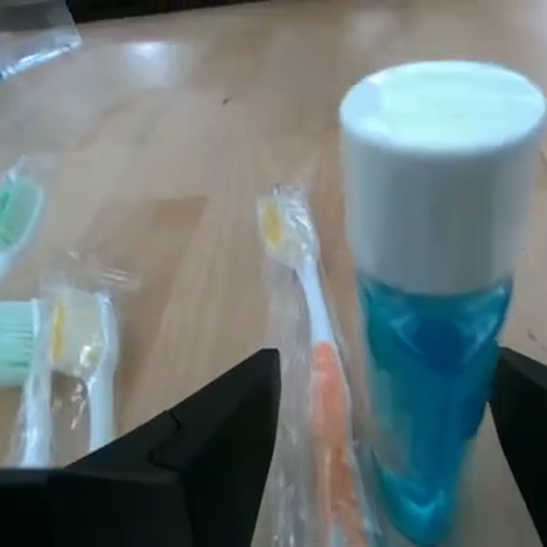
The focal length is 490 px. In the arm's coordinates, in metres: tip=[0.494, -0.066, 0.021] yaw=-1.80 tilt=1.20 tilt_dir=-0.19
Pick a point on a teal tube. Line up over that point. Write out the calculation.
Teal tube: at (430, 382)
Where the gripper would land: (384, 418)
Gap right in the image ≈ 0.007 m
Gap up in the image ≈ -0.025 m, after correcting for the viewing angle (in raw pixels, the point is above the landing spot)
Image right, in the arm's axes = (cos(yaw), sin(yaw)) = (cos(-1.80), sin(-1.80)) = (-0.227, -0.974)
Image up, in the arm's axes = (-sin(yaw), cos(yaw)) = (0.974, -0.227)
Move = gap right × image right + gap up × image up = 0.007 × (-0.227, -0.974) + (-0.025) × (0.974, -0.227) = (-0.026, -0.001) m
New position = tip + move = (0.494, -0.066) + (-0.026, -0.001) = (0.468, -0.067) m
Length of the move = √((-0.026)² + (-0.001)²) = 0.026 m
Already lined up (within 0.02 m)? 0.026 ≥ 0.02, so no
